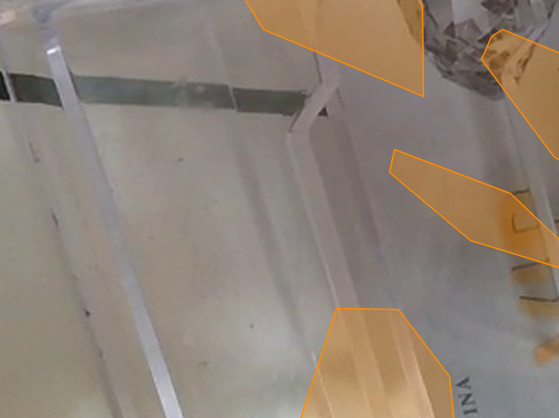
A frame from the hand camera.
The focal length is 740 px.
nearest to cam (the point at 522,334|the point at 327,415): The point at 522,334
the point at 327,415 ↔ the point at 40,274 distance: 5.6 cm
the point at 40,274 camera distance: 10.8 cm
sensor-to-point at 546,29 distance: 10.1 cm
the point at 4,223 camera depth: 10.6 cm
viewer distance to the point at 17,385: 10.5 cm
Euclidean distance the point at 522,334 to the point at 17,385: 7.3 cm
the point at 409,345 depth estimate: 11.9 cm
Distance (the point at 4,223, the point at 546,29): 8.0 cm
